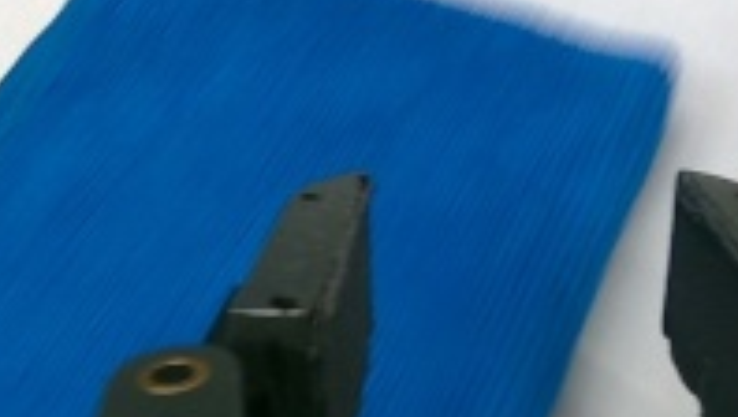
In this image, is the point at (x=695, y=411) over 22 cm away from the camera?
No.

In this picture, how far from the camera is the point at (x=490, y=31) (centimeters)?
19.8 cm.

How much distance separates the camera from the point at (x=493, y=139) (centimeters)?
18.2 cm.

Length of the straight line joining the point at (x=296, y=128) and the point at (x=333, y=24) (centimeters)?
3.3 cm.

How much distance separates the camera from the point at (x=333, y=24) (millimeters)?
213 mm.

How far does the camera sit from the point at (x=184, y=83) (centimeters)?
21.7 cm.

